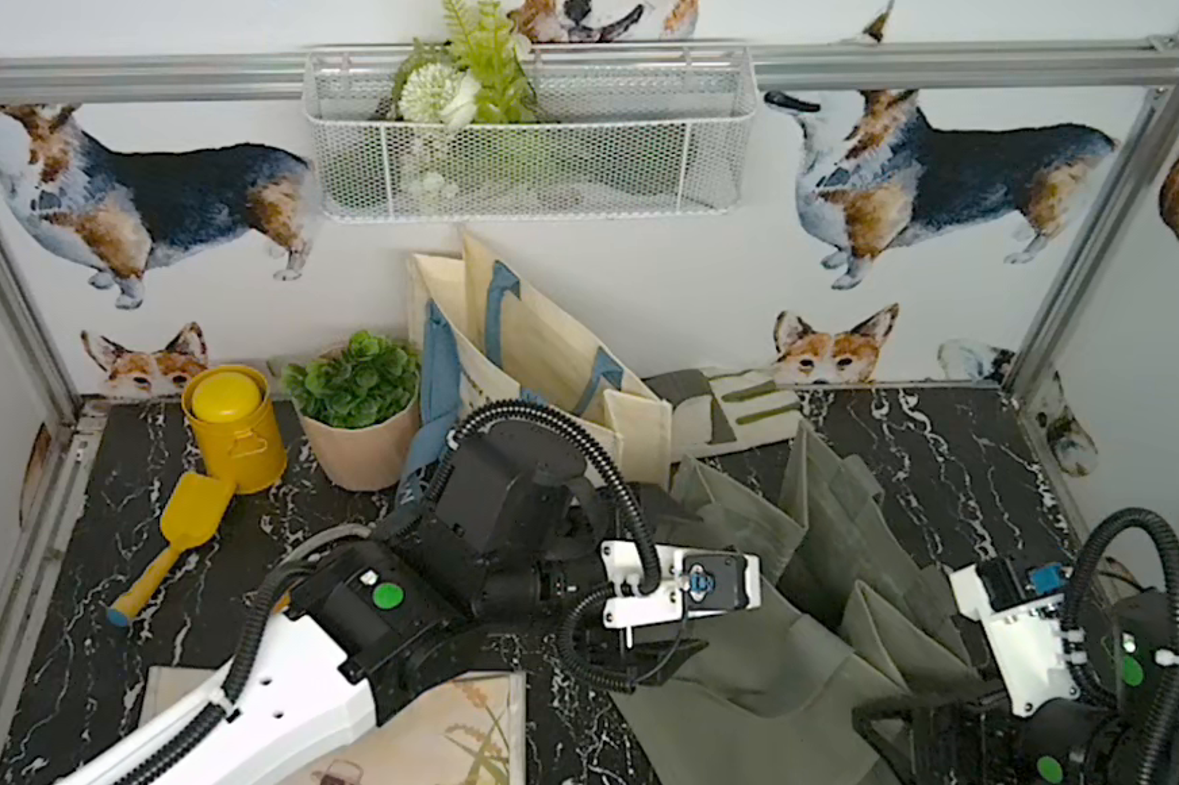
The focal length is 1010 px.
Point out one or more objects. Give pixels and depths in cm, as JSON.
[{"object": "green succulent plant", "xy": [369, 380], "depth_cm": 105.0}]
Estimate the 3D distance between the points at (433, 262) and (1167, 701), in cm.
76.0
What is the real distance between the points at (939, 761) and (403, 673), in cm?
32.1
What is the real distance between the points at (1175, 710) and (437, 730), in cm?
58.6
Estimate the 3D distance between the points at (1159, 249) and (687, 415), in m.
0.506
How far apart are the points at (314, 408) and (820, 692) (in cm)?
59.1
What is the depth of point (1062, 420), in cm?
121.9
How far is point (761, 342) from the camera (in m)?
1.236
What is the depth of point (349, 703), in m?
0.479
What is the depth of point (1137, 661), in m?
0.505
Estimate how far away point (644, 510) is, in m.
0.621
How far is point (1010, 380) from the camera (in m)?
1.273
